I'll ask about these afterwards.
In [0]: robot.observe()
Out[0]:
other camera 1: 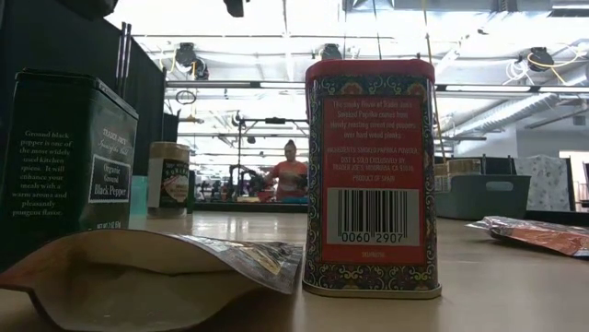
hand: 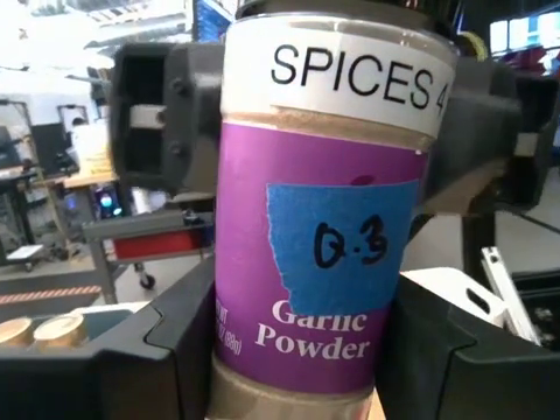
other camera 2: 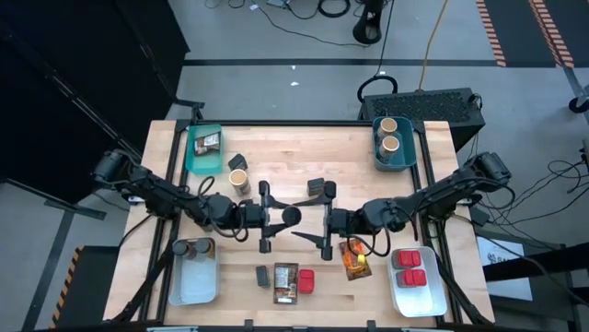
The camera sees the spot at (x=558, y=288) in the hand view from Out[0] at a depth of 23 inches.
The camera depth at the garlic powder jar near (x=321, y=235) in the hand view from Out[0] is 3 inches.
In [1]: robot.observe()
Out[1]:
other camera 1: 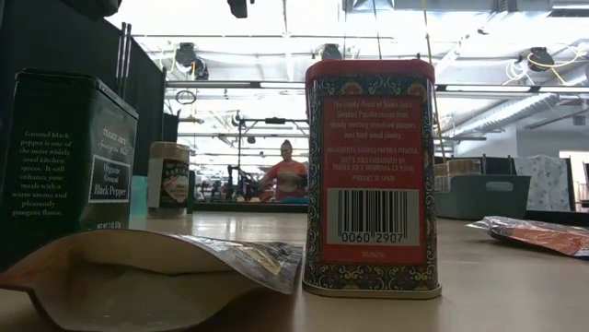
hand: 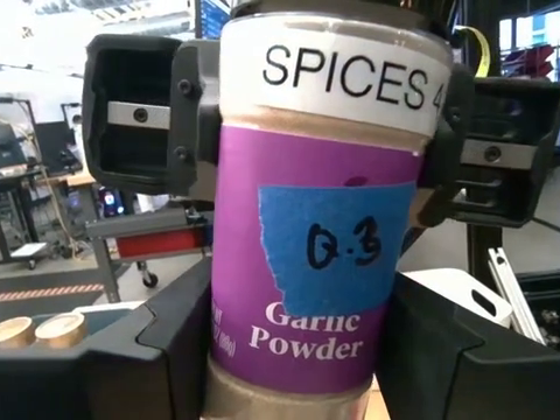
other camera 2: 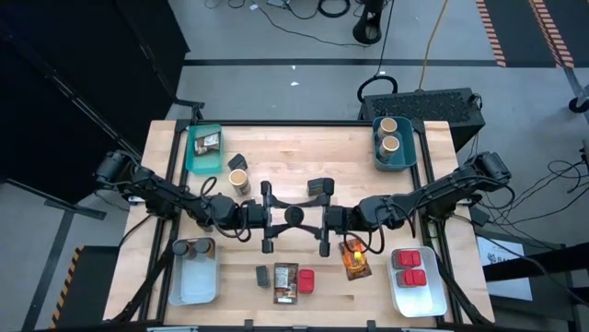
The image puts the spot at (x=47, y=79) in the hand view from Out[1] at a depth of 168 inches.
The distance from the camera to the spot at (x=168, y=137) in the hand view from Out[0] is 6 inches.
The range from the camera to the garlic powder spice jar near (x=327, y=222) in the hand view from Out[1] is 3 inches.
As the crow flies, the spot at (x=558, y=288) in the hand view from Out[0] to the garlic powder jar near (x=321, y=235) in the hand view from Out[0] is 27 inches.
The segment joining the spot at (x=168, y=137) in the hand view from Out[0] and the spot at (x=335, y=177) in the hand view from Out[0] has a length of 4 inches.
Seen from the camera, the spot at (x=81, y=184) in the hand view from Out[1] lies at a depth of 81 inches.
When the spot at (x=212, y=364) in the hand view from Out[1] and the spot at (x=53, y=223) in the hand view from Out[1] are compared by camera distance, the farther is the spot at (x=53, y=223) in the hand view from Out[1].
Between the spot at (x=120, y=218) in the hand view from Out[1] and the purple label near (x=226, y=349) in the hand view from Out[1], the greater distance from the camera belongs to the spot at (x=120, y=218) in the hand view from Out[1].
